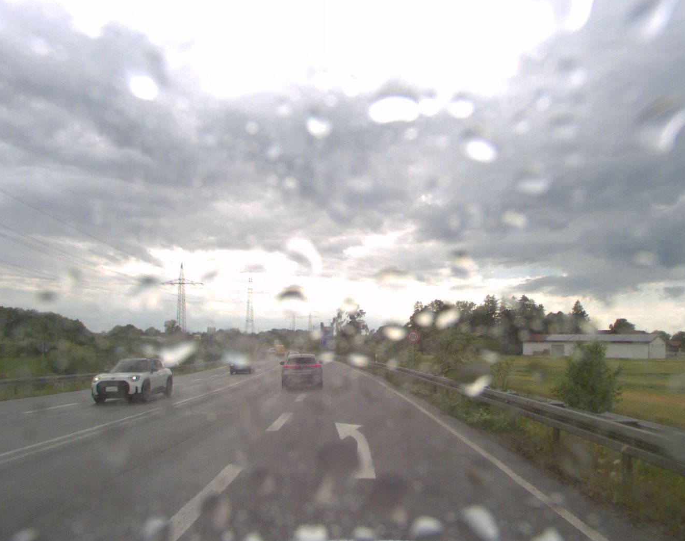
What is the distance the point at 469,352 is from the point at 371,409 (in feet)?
104

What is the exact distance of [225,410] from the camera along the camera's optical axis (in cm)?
1324

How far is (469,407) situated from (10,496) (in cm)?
942

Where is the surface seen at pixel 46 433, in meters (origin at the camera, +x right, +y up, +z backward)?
(-6.11, -3.29, -9.88)

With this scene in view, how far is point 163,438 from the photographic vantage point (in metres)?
8.91

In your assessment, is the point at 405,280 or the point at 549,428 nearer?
the point at 549,428

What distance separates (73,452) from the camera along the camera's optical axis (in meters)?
7.53

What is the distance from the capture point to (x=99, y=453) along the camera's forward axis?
7543mm

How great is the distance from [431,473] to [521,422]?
16.2ft

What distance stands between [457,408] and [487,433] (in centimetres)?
324

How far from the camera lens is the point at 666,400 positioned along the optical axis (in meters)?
43.2

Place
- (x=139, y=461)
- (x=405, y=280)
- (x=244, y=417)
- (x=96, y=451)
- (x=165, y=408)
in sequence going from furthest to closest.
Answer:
(x=405, y=280)
(x=165, y=408)
(x=244, y=417)
(x=96, y=451)
(x=139, y=461)

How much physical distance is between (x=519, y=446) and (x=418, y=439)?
159 cm

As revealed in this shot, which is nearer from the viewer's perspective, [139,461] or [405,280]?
[139,461]

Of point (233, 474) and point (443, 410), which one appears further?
point (443, 410)

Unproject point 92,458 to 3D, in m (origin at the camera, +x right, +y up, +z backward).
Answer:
(-3.78, -2.78, -7.21)

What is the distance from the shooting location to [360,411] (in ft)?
41.0

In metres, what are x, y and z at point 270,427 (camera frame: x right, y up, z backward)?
(-1.49, -3.20, -10.07)

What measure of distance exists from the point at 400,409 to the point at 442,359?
103 ft

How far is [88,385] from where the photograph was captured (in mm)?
25851

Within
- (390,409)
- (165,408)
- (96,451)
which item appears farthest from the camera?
(165,408)

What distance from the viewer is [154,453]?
7416 mm

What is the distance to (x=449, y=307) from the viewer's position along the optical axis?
24.1m
